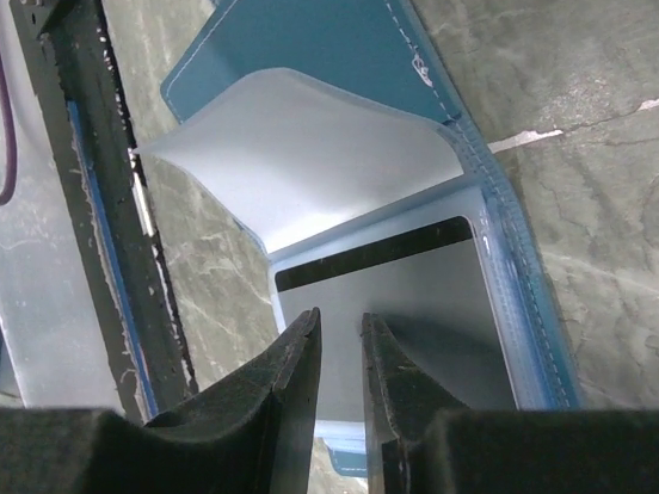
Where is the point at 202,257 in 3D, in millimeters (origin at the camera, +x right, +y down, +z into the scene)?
(-60, 5, 248)

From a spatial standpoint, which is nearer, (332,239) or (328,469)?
(332,239)

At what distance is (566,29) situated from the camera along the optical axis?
107 millimetres

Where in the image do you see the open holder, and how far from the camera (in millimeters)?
(321, 23), 156 millimeters

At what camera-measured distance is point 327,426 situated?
181 millimetres

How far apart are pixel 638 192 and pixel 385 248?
0.07 m

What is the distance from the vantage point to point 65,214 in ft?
1.24

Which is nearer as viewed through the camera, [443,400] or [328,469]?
[443,400]

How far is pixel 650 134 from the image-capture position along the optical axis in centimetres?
9.9

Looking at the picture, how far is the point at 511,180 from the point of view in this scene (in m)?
0.12

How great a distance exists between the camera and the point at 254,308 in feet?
0.73

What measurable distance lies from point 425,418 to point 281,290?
115 millimetres

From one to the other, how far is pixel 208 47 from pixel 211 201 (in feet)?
0.22

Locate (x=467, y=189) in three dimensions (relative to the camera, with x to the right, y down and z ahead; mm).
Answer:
(35, -14, 128)

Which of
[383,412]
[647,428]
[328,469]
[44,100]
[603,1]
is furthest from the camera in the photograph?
[44,100]

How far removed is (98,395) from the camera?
1.366 feet

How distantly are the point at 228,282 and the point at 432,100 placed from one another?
0.14 m

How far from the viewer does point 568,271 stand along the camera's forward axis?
4.59 inches
